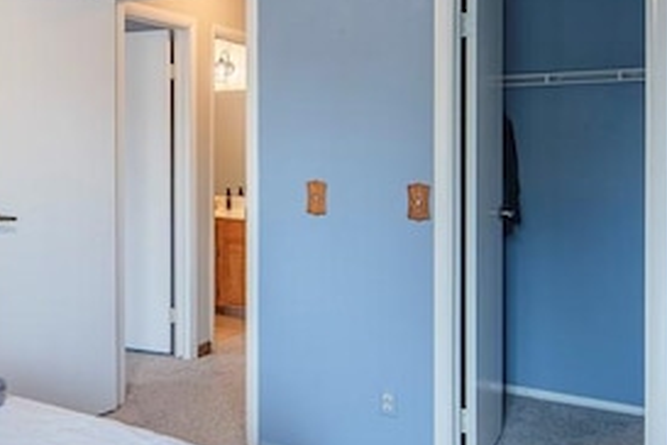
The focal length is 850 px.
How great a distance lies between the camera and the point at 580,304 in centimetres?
455

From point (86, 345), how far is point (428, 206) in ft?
5.58

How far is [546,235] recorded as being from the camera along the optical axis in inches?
181

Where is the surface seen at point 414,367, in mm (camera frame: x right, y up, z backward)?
(294, -553, -3277)

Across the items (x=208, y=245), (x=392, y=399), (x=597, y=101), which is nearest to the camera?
(x=392, y=399)

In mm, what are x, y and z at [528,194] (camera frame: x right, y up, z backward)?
(966, 127, -4638)

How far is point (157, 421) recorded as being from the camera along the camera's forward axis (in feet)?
12.9

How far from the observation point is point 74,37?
3.72 m

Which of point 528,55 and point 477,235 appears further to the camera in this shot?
point 528,55

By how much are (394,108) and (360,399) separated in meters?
1.12

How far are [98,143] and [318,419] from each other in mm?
1606

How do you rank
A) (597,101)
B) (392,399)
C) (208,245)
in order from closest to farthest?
(392,399)
(597,101)
(208,245)

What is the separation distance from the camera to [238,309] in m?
6.75

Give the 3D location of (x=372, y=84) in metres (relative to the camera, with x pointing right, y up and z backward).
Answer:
(0.13, 0.51, -3.33)

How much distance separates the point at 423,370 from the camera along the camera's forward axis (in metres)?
3.26

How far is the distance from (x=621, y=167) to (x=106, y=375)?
8.76ft

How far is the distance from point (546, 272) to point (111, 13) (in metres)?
2.52

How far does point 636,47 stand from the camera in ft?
14.4

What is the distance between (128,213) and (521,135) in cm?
243

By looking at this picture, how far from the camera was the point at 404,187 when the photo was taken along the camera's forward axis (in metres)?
3.27

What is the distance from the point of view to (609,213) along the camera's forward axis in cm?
448

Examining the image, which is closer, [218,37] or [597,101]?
[597,101]

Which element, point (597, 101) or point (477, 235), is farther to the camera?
point (597, 101)
